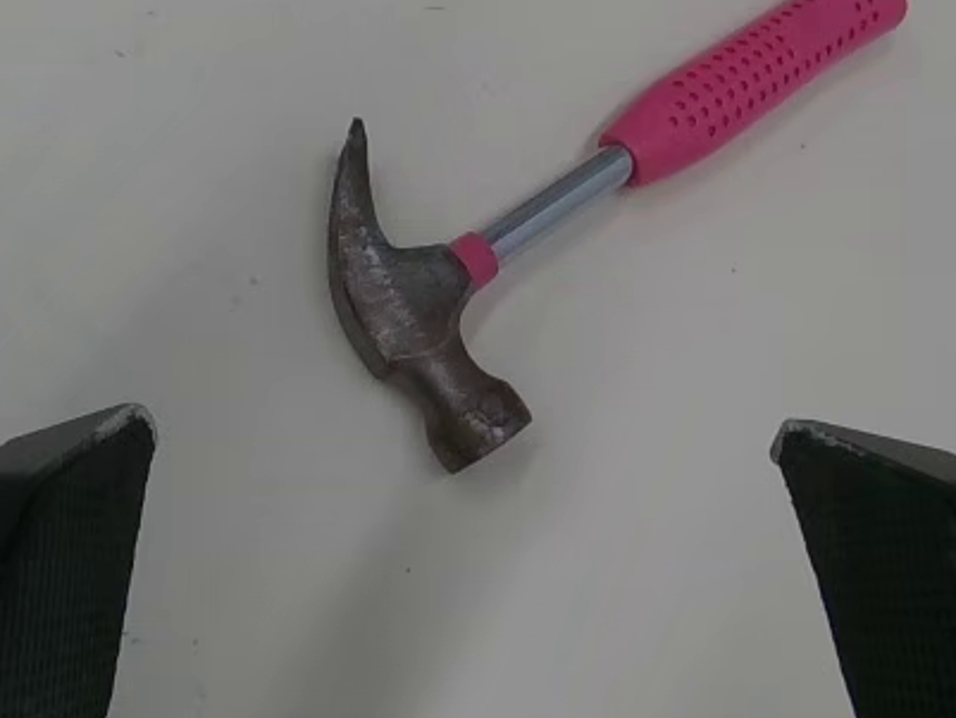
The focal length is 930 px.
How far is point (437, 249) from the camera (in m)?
0.192
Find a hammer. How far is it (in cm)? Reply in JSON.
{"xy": [396, 296], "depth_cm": 18.7}
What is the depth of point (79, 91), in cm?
19.5
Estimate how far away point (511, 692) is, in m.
0.183
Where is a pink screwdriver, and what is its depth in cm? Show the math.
Location: (690, 113)
Edge pixels: (654, 83), (703, 157)
Size in pixels = √((703 − 654)² + (157 − 83)²) = 89 px
Real size ≈ 2.1 cm
Depth = focal length × real size ÷ size in pixels = 930 × 2.1 ÷ 89 = 21.9 cm
